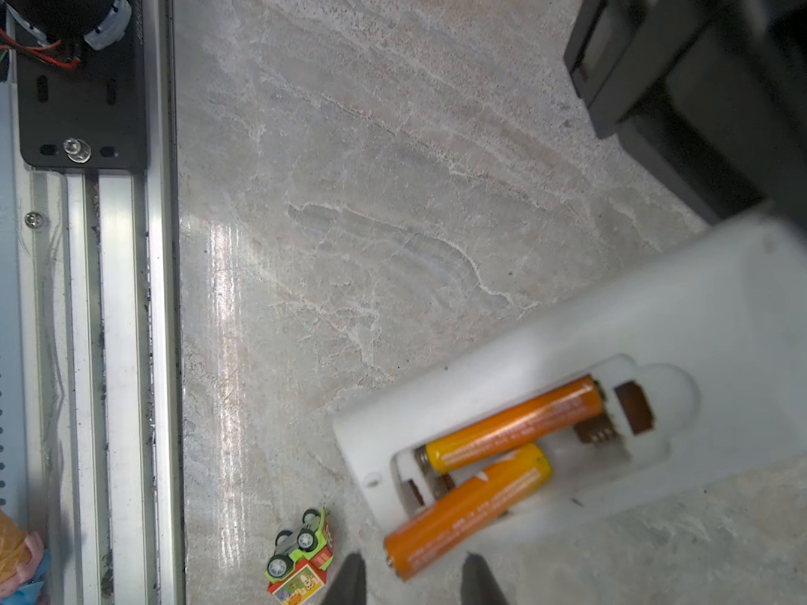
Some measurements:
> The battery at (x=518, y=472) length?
About 4 centimetres
